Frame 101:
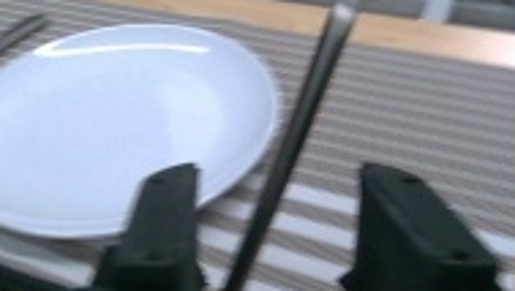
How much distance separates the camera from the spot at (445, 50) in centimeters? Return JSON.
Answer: {"value_cm": 42.5}
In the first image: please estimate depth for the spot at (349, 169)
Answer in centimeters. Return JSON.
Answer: {"value_cm": 33.7}
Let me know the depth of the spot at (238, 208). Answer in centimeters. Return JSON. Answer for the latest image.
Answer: {"value_cm": 31.7}
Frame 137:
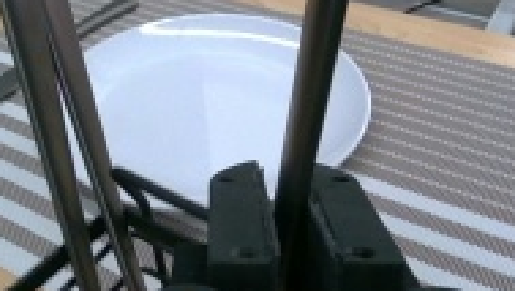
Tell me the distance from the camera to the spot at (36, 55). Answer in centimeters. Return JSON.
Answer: {"value_cm": 13.0}
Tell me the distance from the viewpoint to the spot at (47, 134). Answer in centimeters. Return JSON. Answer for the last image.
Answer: {"value_cm": 13.4}
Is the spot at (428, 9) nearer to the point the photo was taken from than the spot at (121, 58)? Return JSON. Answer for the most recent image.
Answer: {"value": false}
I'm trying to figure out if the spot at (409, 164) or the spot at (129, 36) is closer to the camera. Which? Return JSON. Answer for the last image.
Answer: {"value": "spot at (409, 164)"}
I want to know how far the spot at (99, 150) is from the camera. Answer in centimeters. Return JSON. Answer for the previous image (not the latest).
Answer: {"value_cm": 35.5}
